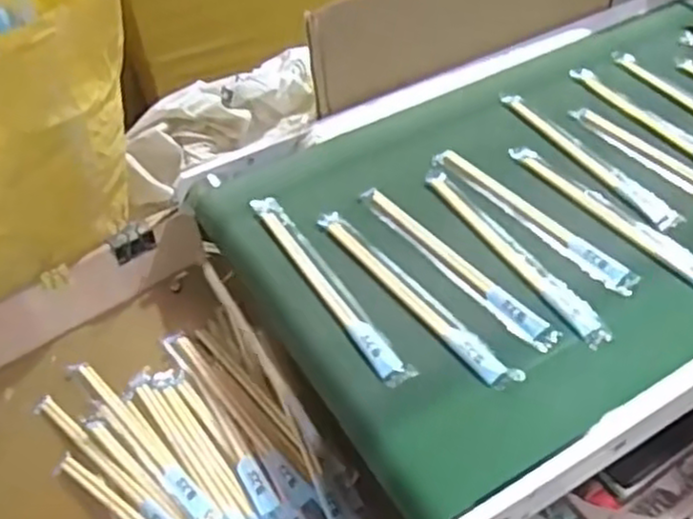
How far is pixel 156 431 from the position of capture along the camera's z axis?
2.080ft

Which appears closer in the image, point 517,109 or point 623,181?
point 623,181

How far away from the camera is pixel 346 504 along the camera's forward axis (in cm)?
58.3

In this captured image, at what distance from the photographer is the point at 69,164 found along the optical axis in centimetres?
62.8

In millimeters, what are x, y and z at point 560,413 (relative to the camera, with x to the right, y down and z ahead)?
(152, 109, 522)

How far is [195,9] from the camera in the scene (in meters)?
1.129

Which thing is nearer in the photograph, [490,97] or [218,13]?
[490,97]

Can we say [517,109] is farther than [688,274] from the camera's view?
Yes

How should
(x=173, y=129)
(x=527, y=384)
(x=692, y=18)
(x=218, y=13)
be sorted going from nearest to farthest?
(x=527, y=384) → (x=692, y=18) → (x=173, y=129) → (x=218, y=13)

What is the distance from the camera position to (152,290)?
75.3cm

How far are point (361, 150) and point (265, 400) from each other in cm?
25.4

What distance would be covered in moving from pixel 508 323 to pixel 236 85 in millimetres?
640

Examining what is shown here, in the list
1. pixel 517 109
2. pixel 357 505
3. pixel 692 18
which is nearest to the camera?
pixel 357 505

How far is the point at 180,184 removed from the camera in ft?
2.315

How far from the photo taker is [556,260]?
0.607 m

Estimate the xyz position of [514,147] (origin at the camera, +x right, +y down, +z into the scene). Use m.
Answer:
(0.161, -0.108, 0.706)

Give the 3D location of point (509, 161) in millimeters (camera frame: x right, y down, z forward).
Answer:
(153, -92, 694)

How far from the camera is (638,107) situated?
2.432 ft

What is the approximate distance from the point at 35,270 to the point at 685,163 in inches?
24.05

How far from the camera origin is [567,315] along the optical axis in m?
0.562

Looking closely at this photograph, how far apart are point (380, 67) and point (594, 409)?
0.417 m

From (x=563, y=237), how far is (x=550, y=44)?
11.97 inches

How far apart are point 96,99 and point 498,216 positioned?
364 mm
